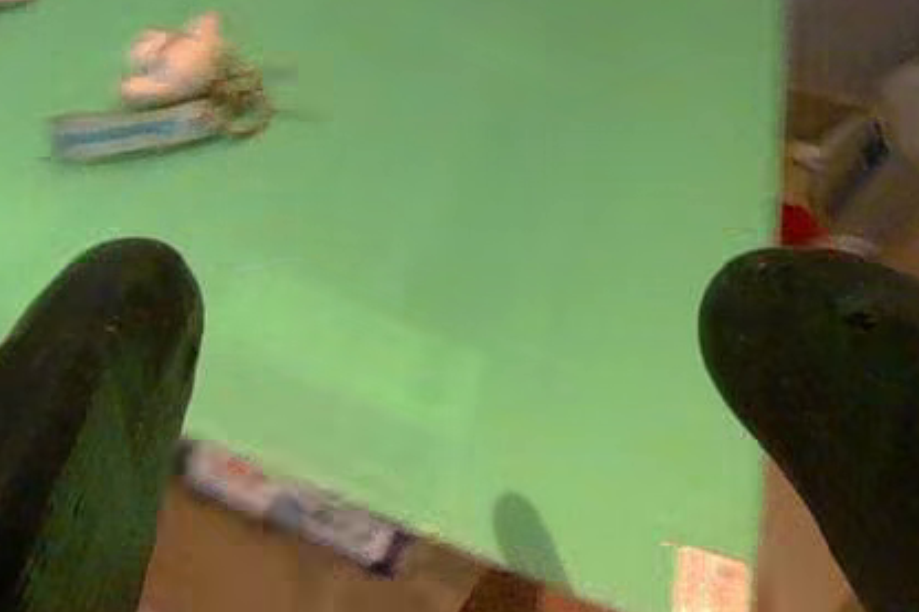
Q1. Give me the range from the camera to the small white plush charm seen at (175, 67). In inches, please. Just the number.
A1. 14.5

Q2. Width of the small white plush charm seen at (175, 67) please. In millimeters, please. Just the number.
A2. 40

